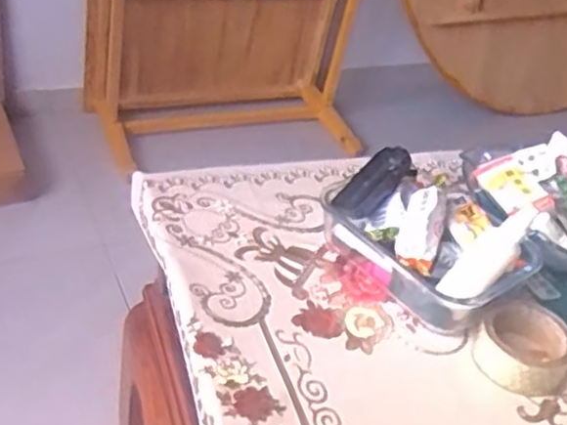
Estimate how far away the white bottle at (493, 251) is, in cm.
63.4
